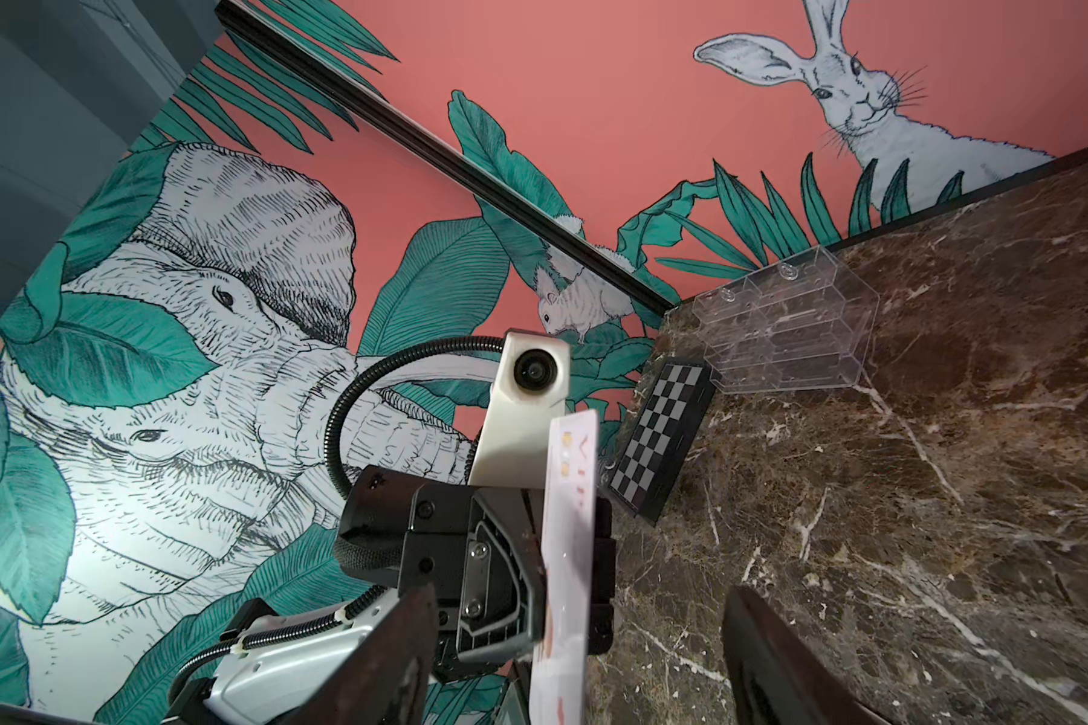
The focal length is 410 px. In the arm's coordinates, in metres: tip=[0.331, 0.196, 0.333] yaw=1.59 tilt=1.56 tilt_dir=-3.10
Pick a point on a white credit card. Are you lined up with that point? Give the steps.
White credit card: pixel (570, 481)
Where the gripper would land if it went straight down: (571, 608)
Error right in the image: about 0.011 m
Error up in the image: about 0.024 m
Image right, in the arm's axes = (cos(yaw), sin(yaw)) = (cos(1.59), sin(1.59)) = (-0.019, 1.000)
Image up, in the arm's axes = (-sin(yaw), cos(yaw)) = (-1.000, -0.019)
Move = error right * image right + error up * image up = 0.011 * (-0.019, 1.000) + 0.024 * (-1.000, -0.019) = (-0.024, 0.011) m
Goal = tip + move = (0.331, 0.196) + (-0.024, 0.011) = (0.307, 0.207) m
Distance to move = sqrt((-0.024)^2 + 0.011^2) = 0.026 m
Lined up (within 0.02 m)? 0.026 >= 0.02, so no
